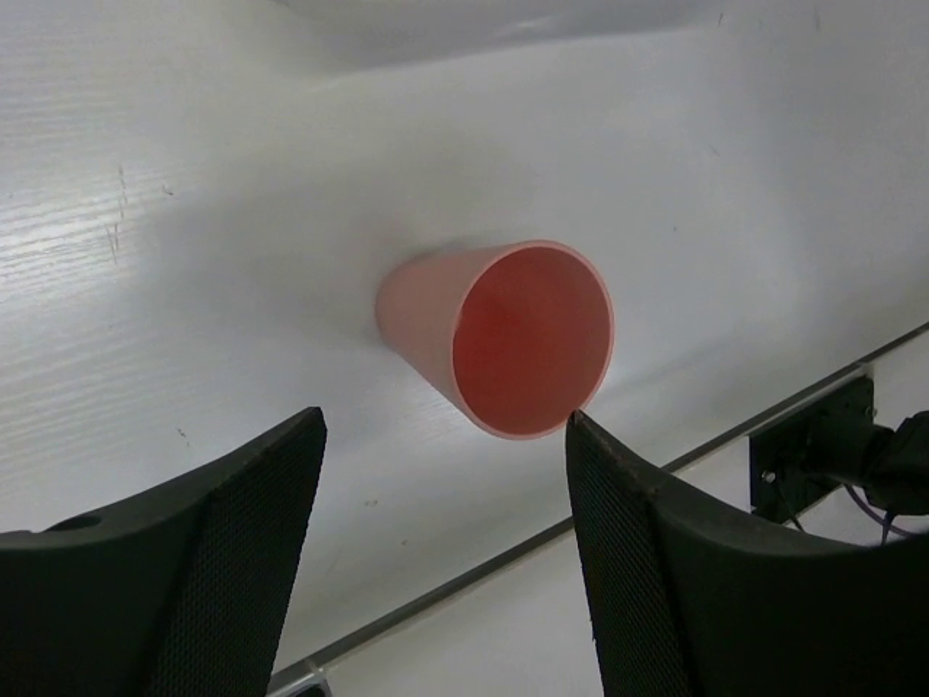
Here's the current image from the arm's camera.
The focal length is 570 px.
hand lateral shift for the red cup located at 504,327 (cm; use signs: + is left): -2.8
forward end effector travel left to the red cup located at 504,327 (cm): 13.8
